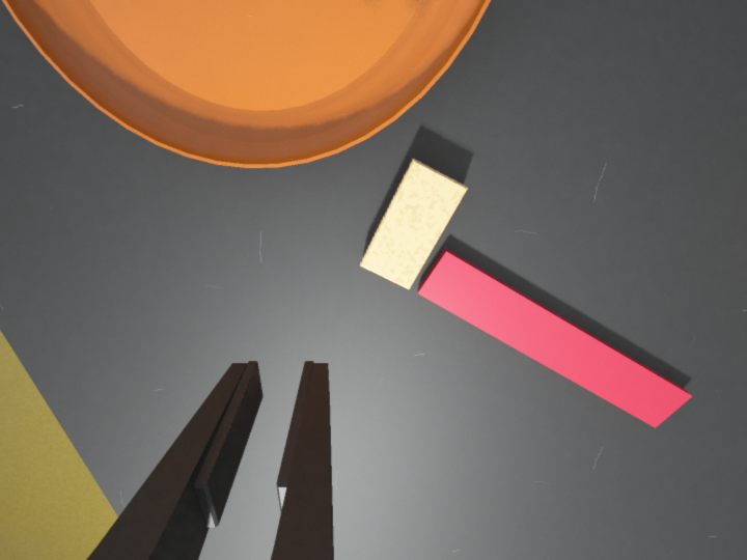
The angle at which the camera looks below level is 69 degrees.
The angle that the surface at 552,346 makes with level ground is 0 degrees.
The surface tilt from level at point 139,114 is 38 degrees.
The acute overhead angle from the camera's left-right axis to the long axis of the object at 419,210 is 64 degrees.
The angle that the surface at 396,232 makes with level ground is 0 degrees.
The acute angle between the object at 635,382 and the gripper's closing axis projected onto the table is 29 degrees.
